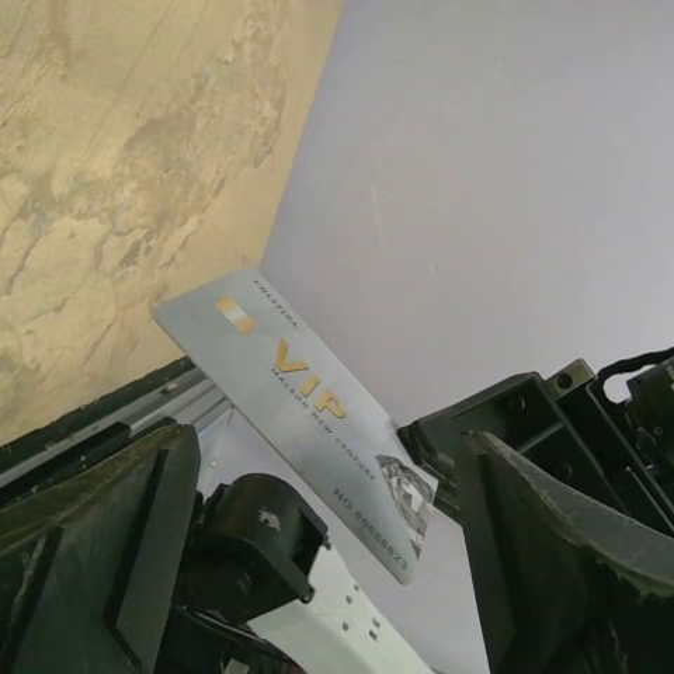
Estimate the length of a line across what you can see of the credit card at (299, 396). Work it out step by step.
True size ≈ 8.4 cm
Opposite edges: (199, 288), (425, 533)
Size in the image = √((425 − 199)² + (533 − 288)²) = 333 px
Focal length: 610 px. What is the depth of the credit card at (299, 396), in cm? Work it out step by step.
Depth = focal length × true size / size in the image = 610 × 8.4 / 333 = 15.4 cm
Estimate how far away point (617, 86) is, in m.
0.587
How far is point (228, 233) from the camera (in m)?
0.495
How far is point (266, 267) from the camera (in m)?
0.670
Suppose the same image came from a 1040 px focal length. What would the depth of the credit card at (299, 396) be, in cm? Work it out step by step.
Depth = focal length × true size / size in the image = 1040 × 8.4 / 333 = 26.2 cm
